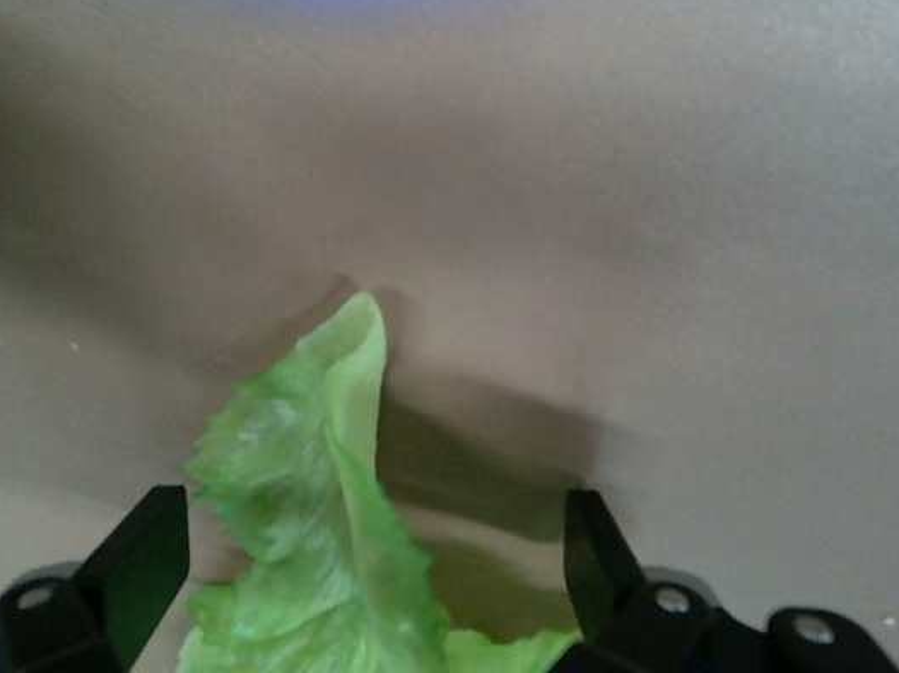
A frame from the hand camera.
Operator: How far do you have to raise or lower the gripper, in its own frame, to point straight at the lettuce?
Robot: Down by 0.008 m.
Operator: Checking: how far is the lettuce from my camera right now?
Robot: 0.139 m.
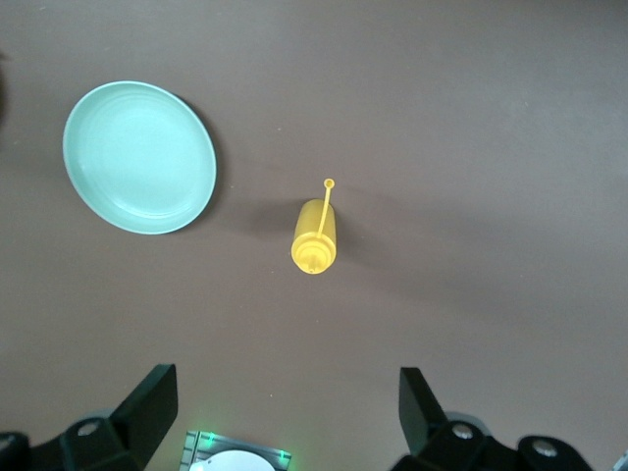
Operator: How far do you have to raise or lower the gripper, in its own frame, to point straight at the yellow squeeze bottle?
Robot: Up by 0.036 m.
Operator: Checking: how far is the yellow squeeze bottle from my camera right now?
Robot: 0.401 m.
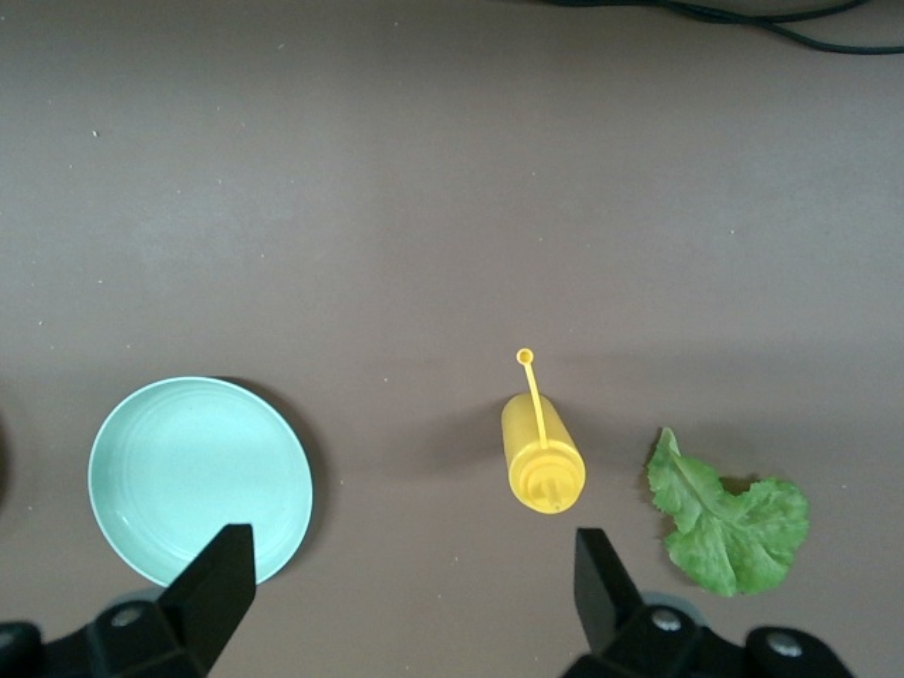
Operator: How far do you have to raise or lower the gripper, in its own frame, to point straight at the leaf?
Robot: Down by 0.151 m.
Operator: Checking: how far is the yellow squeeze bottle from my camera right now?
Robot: 0.328 m.
